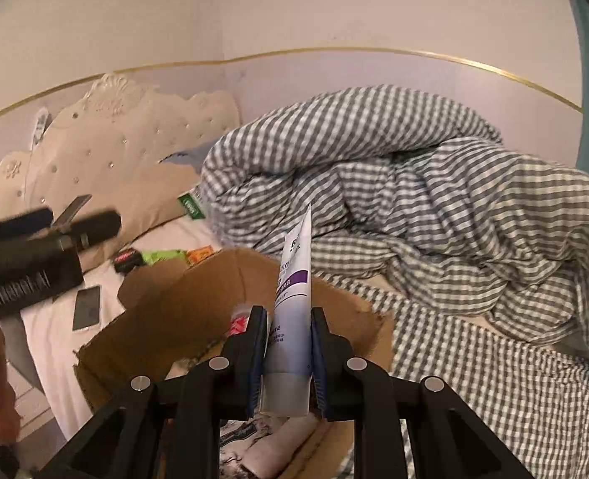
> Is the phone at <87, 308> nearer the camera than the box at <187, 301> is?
No
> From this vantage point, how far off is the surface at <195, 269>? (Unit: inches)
Approximately 12.9in
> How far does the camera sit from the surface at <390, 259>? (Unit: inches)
Approximately 18.9in
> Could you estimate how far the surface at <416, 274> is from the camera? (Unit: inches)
Approximately 17.4in
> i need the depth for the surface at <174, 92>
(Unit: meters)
Approximately 1.154m
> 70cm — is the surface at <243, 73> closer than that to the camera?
No
